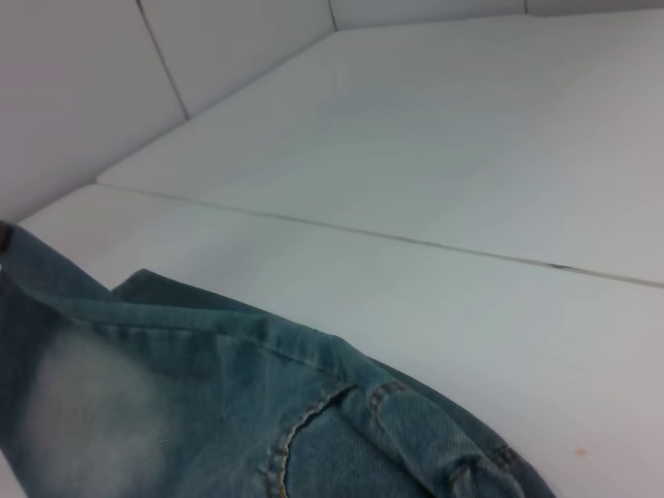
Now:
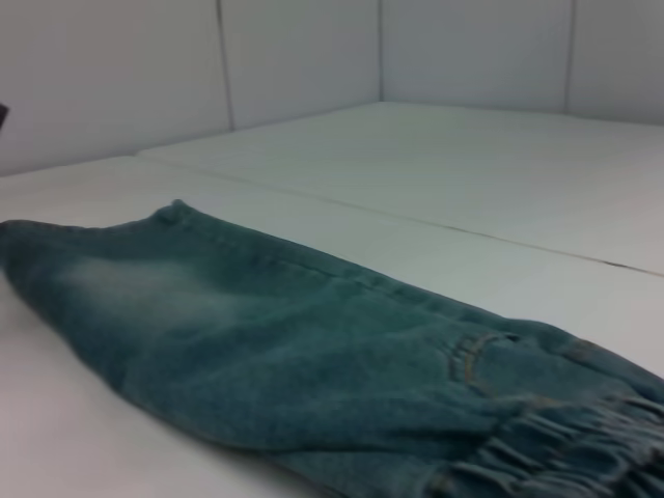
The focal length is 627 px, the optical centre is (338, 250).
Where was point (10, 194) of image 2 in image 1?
out of view
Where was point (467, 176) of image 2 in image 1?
[417, 152]
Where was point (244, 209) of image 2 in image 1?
[199, 255]
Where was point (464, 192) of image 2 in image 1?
[413, 181]
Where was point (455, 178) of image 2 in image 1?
[406, 157]
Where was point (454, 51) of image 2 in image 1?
out of view
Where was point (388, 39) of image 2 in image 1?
out of view
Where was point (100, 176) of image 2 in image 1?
[61, 229]
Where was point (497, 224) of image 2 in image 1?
[444, 232]
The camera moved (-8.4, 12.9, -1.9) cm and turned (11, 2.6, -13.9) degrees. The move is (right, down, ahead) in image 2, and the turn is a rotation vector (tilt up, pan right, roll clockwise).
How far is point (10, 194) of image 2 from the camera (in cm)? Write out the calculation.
Match in image 1: out of view, so can't triangulate
Depth ≈ 72.9 cm
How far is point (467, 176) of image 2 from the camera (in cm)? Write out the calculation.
Match in image 1: (417, 152)
Lens distortion: small
Without the rotation = (417, 152) rotated by (-11, -2.6, 13.9) degrees = (394, 290)
Parallax in y = 290 - 176 = 114 px
Pixels from centre = 290 - 250 = 40 px
Depth = (focal length × move down - pixels from centre × move ahead) / parallax = (627 × 12.9 - 40 × (-1.9)) / 114 = (8088.3 - (-76)) / 114 = 8164.3 / 114 = 71.6 cm
